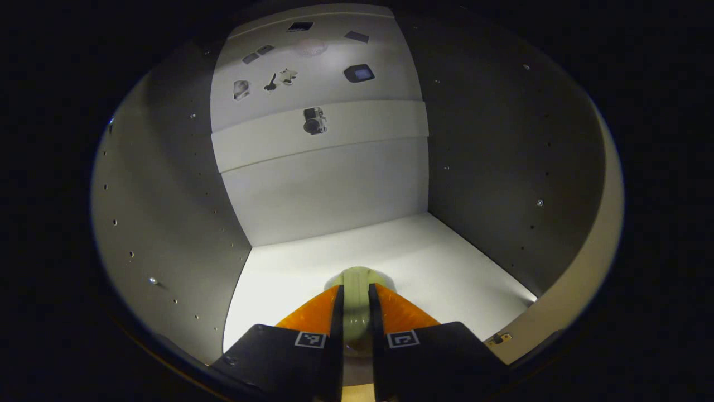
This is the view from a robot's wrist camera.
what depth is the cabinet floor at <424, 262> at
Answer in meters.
0.214

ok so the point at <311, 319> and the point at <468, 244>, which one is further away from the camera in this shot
point at <468, 244>

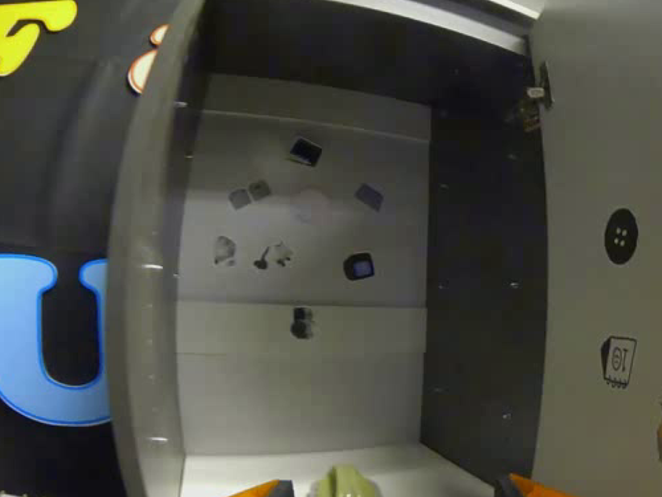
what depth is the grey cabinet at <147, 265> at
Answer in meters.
0.314

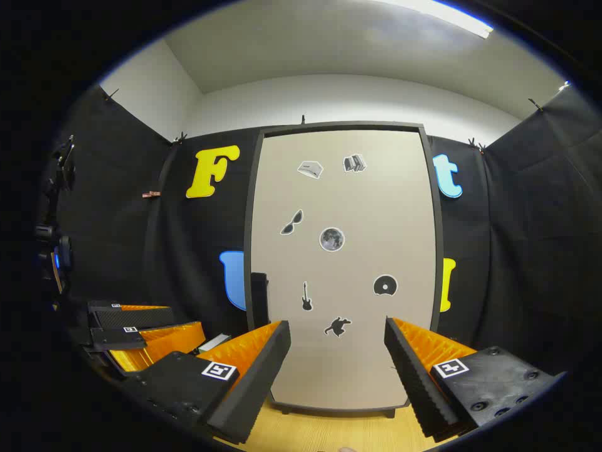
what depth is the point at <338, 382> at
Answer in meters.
0.299

